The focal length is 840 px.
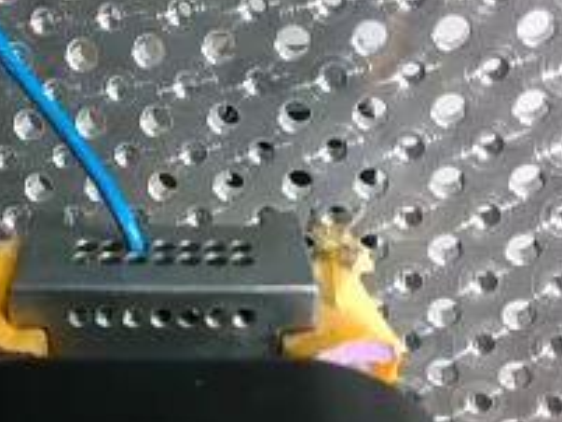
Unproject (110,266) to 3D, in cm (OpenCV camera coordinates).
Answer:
(-2.5, 0.8, 12.3)

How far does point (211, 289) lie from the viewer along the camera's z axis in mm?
120

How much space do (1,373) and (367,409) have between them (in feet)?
0.125

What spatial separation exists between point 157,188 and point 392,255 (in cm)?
7.7

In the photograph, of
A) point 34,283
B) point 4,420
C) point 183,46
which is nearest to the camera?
point 4,420

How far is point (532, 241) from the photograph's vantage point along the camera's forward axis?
0.866ft

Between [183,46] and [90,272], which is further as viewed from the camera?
[183,46]

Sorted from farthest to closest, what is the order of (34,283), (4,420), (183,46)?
(183,46), (34,283), (4,420)

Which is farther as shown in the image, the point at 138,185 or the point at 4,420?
the point at 138,185

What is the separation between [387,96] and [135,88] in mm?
75

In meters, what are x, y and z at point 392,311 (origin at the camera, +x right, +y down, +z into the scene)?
(0.035, 0.032, 0.275)

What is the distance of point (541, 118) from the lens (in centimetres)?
24.9

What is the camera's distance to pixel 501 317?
27.2 centimetres

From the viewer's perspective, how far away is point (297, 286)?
0.400 feet

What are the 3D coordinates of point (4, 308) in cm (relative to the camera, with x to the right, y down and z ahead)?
(-4.1, 1.5, 12.2)

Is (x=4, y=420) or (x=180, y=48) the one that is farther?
(x=180, y=48)

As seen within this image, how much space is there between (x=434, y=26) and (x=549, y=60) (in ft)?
0.105

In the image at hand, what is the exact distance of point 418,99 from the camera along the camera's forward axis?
250 mm

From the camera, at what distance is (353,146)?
25.7 cm

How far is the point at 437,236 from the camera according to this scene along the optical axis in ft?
0.873

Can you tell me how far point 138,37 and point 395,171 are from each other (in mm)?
87

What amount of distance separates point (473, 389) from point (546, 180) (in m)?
0.073

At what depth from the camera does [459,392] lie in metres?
0.283
